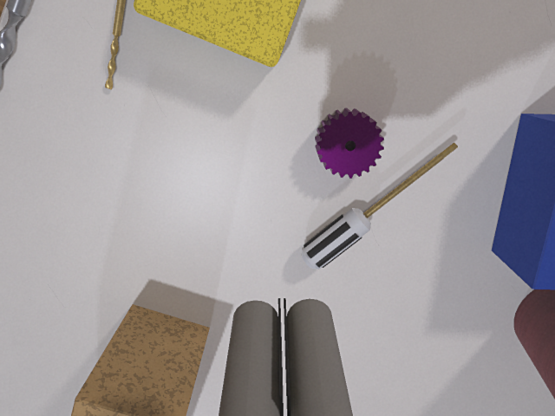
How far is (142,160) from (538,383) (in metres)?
0.32

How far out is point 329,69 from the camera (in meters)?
0.23

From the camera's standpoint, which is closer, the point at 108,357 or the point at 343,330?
the point at 108,357

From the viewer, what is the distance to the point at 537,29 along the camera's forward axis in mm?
227

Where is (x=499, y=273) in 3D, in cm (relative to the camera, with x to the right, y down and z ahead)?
(14.7, 4.3, 27.7)

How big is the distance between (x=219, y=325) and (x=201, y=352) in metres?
0.03

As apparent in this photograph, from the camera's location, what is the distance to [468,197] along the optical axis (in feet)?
0.85

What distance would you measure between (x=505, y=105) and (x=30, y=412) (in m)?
0.40

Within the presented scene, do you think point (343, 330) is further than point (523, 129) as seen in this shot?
Yes

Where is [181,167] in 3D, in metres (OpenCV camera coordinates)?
(-0.058, -0.025, 0.255)

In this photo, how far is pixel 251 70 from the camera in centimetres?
23.6

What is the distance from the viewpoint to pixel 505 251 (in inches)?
10.00

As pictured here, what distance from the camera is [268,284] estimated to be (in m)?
0.28

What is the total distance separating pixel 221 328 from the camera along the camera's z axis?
0.29m

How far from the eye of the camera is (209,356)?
303 mm

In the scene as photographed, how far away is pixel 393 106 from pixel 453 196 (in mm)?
69

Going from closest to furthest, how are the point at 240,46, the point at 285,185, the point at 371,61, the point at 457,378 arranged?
the point at 240,46 → the point at 371,61 → the point at 285,185 → the point at 457,378
